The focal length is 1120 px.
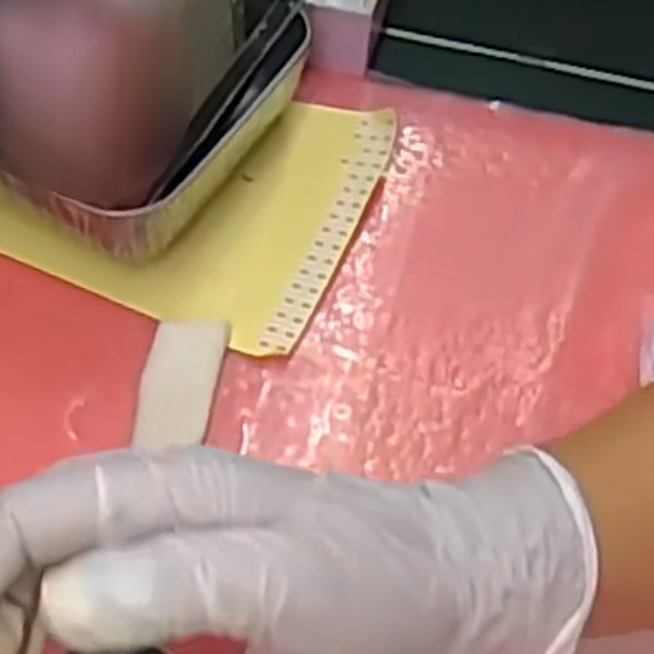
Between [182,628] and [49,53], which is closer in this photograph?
[182,628]

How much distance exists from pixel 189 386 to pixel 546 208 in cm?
16.6

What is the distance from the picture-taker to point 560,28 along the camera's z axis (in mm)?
575

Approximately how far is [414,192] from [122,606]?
0.847 feet

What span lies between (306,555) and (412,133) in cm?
26.4

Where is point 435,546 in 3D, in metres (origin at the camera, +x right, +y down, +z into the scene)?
(0.025, 0.051, 0.270)

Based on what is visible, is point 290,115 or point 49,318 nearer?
point 49,318

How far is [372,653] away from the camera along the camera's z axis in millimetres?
253

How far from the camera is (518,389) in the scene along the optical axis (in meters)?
0.396

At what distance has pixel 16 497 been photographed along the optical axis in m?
0.258

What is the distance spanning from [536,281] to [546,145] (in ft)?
0.243

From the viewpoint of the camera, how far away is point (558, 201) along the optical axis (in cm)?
45.4

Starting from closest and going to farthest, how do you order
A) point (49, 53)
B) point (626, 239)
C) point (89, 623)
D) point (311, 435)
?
point (89, 623) → point (49, 53) → point (311, 435) → point (626, 239)

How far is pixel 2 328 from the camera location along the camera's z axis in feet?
1.308

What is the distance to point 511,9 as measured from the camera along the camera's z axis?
0.573 meters

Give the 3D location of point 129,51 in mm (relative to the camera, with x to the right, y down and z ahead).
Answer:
(-61, -85, 335)

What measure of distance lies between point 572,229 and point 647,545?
0.515 ft

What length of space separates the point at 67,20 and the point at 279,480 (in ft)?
0.526

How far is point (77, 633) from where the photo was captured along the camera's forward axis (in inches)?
8.85

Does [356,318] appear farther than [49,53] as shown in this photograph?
Yes

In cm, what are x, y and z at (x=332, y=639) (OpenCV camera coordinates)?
(0.1, 6.6, 24.5)

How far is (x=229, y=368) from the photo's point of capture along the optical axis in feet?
1.296

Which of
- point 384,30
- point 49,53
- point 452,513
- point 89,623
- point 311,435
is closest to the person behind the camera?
point 89,623
